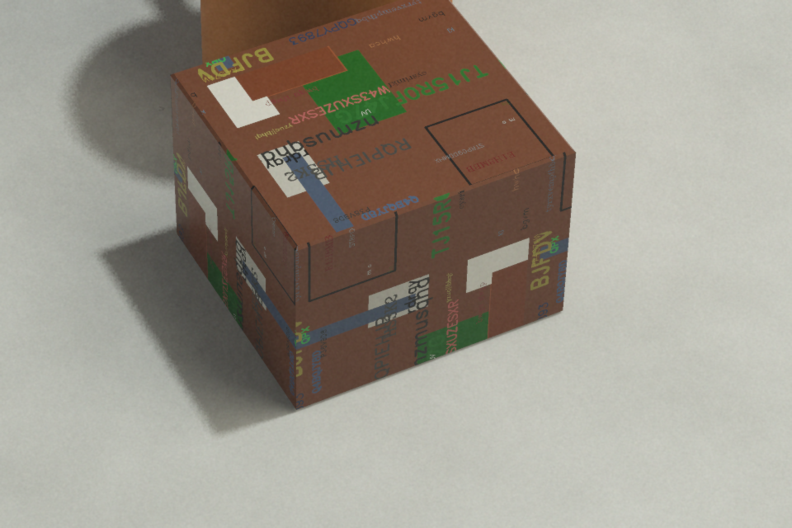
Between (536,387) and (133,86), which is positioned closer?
(536,387)

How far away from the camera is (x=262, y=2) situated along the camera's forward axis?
33.36 inches

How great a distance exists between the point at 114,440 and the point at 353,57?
12.1cm

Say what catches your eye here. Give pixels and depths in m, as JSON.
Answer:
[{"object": "box", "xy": [370, 195], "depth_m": 0.785}]

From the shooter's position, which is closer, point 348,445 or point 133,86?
point 348,445

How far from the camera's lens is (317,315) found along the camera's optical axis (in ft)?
2.597

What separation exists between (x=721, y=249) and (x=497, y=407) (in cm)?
8.9

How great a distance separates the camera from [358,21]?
0.834 m

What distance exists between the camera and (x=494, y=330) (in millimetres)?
832

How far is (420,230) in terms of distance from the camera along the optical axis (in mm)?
789

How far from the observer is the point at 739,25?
930 millimetres

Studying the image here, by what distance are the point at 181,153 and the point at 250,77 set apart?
3.1cm

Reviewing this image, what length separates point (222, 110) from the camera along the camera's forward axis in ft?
2.647

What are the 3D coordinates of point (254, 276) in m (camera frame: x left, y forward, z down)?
(0.037, 0.808, 0.003)

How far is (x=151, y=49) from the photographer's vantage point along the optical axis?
0.917m

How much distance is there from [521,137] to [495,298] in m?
0.048

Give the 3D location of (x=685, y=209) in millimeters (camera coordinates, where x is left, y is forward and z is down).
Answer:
(-82, 872, -15)
